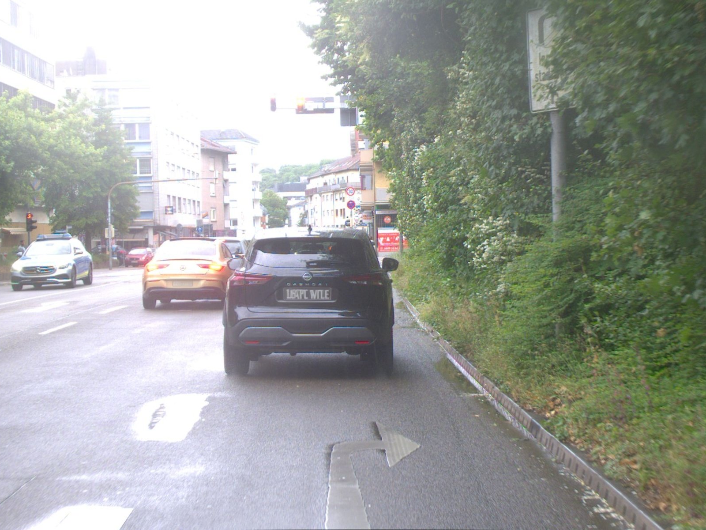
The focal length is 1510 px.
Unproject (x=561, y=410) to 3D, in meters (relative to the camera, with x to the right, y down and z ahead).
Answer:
(1.63, 1.12, 11.80)

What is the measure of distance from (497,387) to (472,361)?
2822 mm

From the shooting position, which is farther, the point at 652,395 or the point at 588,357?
the point at 588,357

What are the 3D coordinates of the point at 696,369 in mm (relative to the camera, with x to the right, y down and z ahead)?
(2174, 660, 9556)

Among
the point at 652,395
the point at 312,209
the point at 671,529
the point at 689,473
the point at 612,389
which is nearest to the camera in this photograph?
the point at 671,529

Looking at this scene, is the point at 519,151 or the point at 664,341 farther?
the point at 519,151

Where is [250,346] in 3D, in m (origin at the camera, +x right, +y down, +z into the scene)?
(-1.02, 0.81, 15.11)

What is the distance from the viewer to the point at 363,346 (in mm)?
15066

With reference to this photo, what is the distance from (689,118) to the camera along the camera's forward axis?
7434 millimetres

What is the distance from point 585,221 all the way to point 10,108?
172ft

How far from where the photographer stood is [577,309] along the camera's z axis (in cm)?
1211

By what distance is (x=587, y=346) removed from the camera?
12235mm

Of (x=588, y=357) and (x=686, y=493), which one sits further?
(x=588, y=357)

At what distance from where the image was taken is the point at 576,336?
491 inches

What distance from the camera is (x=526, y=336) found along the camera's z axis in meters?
14.0

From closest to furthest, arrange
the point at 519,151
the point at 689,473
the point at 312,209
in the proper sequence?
the point at 689,473 → the point at 519,151 → the point at 312,209

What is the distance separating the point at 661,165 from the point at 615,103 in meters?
0.63

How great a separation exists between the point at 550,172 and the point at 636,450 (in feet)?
21.6

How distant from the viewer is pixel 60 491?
9107 mm

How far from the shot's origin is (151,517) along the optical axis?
323 inches

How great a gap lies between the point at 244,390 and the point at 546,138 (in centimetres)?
416

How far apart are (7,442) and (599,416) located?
14.4 feet

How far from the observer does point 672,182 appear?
30.2 feet
